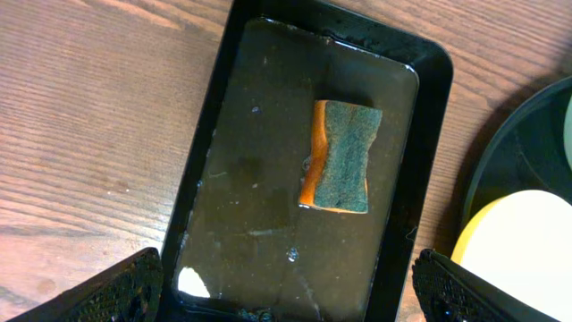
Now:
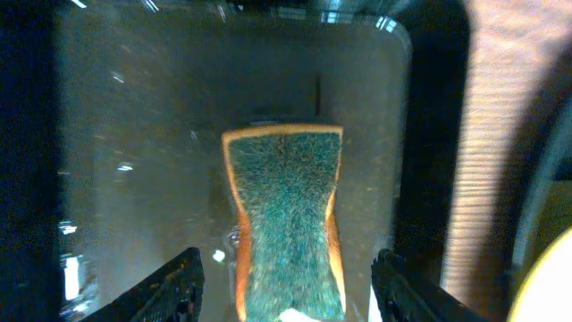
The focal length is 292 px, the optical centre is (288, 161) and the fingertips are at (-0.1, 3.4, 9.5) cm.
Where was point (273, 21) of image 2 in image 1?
[352, 50]
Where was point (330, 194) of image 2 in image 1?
[372, 139]
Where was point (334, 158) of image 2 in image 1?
[377, 122]
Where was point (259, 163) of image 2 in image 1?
[340, 115]
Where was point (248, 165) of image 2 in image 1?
[336, 114]
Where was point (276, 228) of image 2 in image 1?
[341, 152]
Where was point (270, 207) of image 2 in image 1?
[340, 140]
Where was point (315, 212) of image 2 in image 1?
[364, 147]
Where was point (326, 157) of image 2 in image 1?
[373, 120]
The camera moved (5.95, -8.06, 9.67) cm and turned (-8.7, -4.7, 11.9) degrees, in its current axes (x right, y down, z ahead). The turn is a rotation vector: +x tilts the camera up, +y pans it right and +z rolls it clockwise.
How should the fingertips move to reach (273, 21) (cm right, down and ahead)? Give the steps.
Match in image 1: (352, 50)
Lens distortion: small
With the camera's turn undone = (352, 50) rotated by (8.7, 4.7, -11.9) degrees = (352, -22)
Disparity in x = 352 - 273 = 79 px
Pixels from centre = 352 - 288 = 64 px
Depth = (focal length * move right - pixels from centre * move ahead) / disparity = (292 * 5.95 - 64 * 9.67) / 79 = (1737.4 - 618.88) / 79 = 1118.52 / 79 = 14.2 cm
Right of the camera = (x - centre x) * depth / focal length = (273 - 288) * 14.2 / 292 = -0.7 cm
Down from the camera = (y - centre y) * depth / focal length = (21 - 161) * 14.2 / 292 = -6.8 cm
From the fingertips = (right, down, depth) - fingertips = (-0.7, -6.8, 14.2) - (-0.1, 3.4, 9.5) = (-0.6, -10.2, 4.7) cm
Between the fingers? no
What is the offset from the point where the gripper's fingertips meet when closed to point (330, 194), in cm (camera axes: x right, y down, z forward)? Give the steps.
Match in image 1: (372, 139)
Lens distortion: small
With the camera's turn undone = (372, 139) rotated by (8.7, 4.7, -11.9) degrees = (390, 72)
Disparity in y = 72 - 194 = -122 px
Pixels from centre = 72 - 161 = -89 px
Depth = (focal length * move down - pixels from centre * move ahead) / disparity = (292 * (-8.06) - (-89) * 9.67) / (-122) = (-2353.52 - (-860.63)) / (-122) = -1492.89 / (-122) = 12.2 cm
Right of the camera = (x - centre x) * depth / focal length = (330 - 288) * 12.2 / 292 = 1.8 cm
Down from the camera = (y - centre y) * depth / focal length = (194 - 161) * 12.2 / 292 = 1.4 cm
From the fingertips = (right, down, depth) - fingertips = (1.8, 1.4, 12.2) - (-0.1, 3.4, 9.5) = (1.9, -2.0, 2.7) cm
Between the fingers? no
